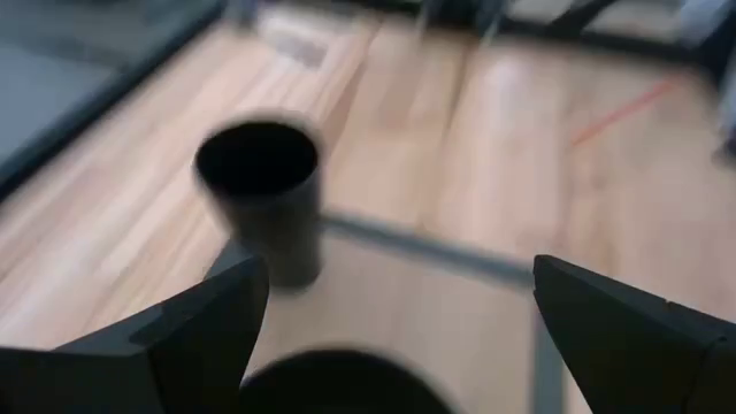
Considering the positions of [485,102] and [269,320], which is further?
[485,102]

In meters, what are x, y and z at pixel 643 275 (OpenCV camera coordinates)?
(0.249, 0.059, 0.337)

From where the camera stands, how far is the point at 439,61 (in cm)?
54.8

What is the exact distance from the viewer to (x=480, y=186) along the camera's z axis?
39.8 centimetres

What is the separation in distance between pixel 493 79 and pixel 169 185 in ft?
1.43

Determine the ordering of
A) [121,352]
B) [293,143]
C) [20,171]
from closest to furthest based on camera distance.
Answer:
[121,352]
[293,143]
[20,171]

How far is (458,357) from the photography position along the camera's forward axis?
0.29 metres

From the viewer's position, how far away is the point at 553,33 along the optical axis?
0.57m

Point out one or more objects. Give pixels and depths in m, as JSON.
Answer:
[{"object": "cup", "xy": [259, 189], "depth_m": 0.284}, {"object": "bowl", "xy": [334, 389], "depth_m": 0.227}]

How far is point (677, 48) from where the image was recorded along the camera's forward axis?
0.56 metres

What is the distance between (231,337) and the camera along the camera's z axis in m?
0.08

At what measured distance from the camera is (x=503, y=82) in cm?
52.0

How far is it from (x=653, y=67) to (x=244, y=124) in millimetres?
623

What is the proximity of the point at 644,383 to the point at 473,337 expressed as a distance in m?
0.24

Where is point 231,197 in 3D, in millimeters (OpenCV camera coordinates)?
(-100, -10, 268)

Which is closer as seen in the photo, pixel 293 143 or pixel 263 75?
pixel 293 143

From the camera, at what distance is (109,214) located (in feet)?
1.17

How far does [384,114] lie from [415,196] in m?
0.14
